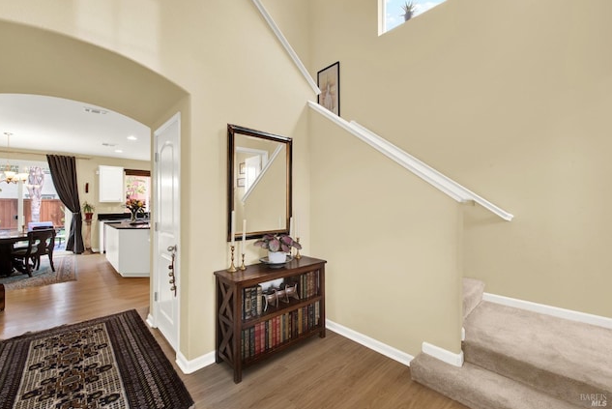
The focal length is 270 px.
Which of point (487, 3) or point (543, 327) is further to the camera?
point (487, 3)

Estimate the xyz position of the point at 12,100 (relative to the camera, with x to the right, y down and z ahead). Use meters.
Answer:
(-3.81, -1.35, 3.44)

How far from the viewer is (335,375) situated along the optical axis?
81.0 inches

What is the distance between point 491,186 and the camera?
8.82 ft

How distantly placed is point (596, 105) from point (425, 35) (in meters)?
1.76

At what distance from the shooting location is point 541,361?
5.73 feet

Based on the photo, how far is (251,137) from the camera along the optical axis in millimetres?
2467

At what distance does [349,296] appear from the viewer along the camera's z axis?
2.65 metres

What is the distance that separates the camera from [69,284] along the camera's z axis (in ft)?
14.4

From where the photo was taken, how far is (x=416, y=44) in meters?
3.17

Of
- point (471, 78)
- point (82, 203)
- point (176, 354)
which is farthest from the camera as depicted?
point (82, 203)

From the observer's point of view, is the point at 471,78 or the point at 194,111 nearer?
the point at 194,111

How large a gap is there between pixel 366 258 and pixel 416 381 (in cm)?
99

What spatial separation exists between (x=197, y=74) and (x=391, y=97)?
2.33 meters

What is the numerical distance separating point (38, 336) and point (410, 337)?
139 inches

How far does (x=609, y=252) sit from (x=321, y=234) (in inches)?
94.3

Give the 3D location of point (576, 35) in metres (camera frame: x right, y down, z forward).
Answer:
(2.24, -1.40, 2.23)

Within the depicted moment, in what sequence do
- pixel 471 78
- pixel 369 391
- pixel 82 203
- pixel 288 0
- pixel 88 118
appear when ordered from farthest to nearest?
pixel 82 203
pixel 88 118
pixel 288 0
pixel 471 78
pixel 369 391

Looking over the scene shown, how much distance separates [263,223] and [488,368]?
2.09 meters

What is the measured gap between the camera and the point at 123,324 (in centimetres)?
293

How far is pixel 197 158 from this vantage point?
6.97ft

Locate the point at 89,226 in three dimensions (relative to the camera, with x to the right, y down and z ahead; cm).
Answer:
(-596, 61, 731)
